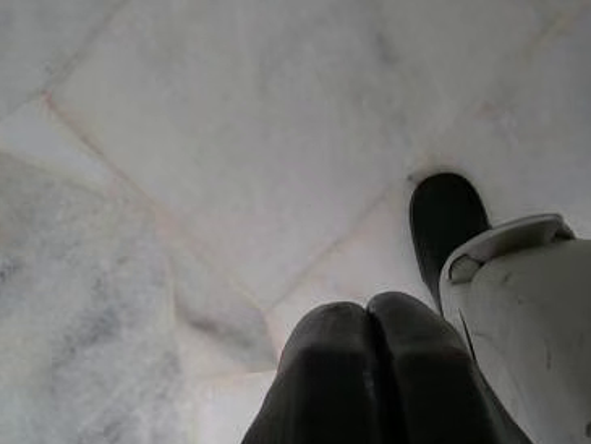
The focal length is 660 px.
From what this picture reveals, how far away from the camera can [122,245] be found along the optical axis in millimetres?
688

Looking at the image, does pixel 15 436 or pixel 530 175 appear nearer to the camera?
pixel 530 175

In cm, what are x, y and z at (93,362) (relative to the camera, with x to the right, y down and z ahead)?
(-21.9, 15.1, 70.1)

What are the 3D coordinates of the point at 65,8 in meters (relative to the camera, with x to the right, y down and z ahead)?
(-0.233, -0.214, 0.685)

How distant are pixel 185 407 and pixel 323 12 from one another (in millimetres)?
425

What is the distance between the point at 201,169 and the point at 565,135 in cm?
35.4

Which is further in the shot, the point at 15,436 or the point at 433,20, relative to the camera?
the point at 15,436

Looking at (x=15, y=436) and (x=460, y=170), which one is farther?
(x=15, y=436)

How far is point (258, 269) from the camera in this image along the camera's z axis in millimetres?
665

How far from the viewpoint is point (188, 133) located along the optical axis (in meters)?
0.67

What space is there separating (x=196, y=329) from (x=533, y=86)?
408 mm

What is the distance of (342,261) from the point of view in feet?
2.13

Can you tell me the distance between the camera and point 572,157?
0.61 m

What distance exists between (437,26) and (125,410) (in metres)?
0.51

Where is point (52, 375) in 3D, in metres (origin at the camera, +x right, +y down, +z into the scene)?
(-0.267, 0.168, 0.711)

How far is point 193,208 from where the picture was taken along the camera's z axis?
0.67 meters

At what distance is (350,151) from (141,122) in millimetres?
215

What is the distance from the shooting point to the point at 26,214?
70.6 centimetres

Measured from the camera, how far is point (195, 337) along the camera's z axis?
2.230ft

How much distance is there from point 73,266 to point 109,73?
0.20 meters

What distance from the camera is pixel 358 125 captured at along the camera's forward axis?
0.64m
